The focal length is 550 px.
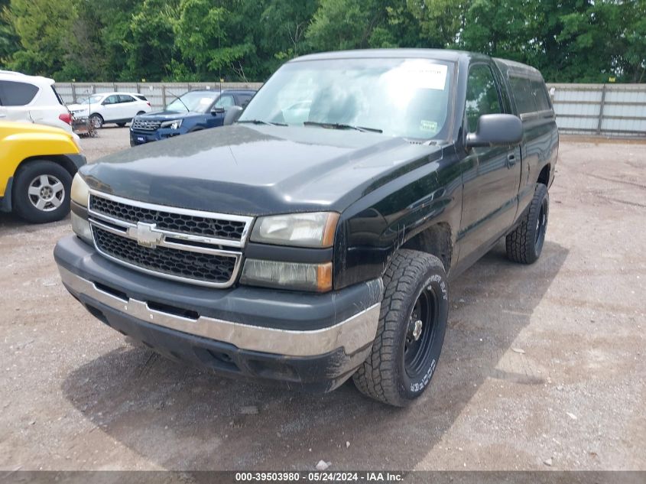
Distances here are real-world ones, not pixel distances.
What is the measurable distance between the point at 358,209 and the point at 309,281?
0.40 metres

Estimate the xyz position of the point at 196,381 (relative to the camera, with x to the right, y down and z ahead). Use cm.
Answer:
(-77, 84, 337)

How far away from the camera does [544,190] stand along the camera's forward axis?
218 inches

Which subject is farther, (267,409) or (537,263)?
(537,263)

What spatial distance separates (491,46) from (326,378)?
103ft

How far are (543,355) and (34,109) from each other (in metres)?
8.16

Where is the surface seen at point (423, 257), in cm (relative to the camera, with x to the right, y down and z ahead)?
(54, 8, 296)

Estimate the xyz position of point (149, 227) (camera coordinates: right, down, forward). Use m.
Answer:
(-0.80, -0.07, 2.55)

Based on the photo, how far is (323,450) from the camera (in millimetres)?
2756

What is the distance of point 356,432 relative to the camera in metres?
2.90

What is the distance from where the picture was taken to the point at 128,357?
3625mm

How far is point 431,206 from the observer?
3.01 meters

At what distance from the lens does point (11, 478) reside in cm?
253

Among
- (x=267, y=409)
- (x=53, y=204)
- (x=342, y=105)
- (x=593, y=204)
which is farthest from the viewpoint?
(x=593, y=204)

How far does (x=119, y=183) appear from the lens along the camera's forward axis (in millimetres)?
2732

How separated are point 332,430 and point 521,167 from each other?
9.17ft

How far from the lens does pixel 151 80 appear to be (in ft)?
145

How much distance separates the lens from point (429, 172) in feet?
9.89

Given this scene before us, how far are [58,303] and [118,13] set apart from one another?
45992mm

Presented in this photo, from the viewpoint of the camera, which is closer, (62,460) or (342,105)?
(62,460)

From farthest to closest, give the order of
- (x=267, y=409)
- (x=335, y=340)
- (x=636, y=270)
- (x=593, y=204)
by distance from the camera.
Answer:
(x=593, y=204) → (x=636, y=270) → (x=267, y=409) → (x=335, y=340)

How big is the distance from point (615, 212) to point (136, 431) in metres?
7.37

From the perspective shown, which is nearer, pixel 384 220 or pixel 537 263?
pixel 384 220
